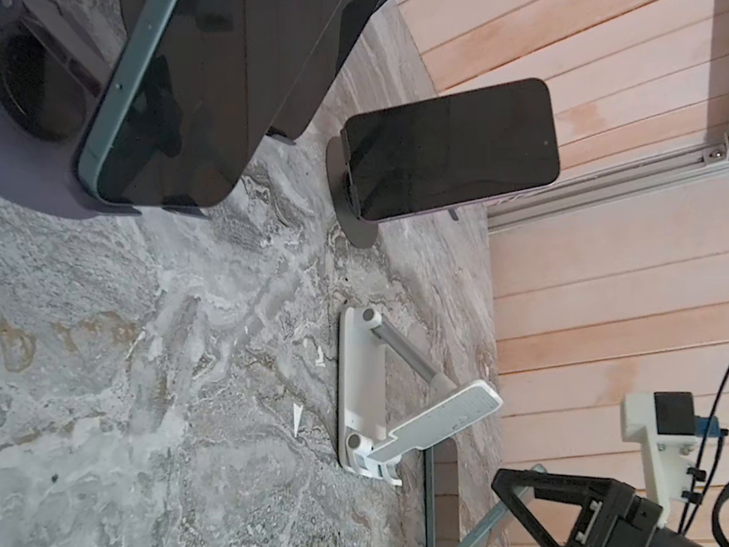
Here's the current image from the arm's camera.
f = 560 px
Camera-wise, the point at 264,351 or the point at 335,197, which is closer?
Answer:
The point at 264,351
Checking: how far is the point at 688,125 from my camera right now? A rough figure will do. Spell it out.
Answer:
Eighty-five centimetres
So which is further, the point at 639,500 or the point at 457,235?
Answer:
The point at 457,235
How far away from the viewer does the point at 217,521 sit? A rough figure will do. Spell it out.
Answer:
Twenty-five centimetres
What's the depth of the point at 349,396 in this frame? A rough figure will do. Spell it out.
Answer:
Thirty-eight centimetres
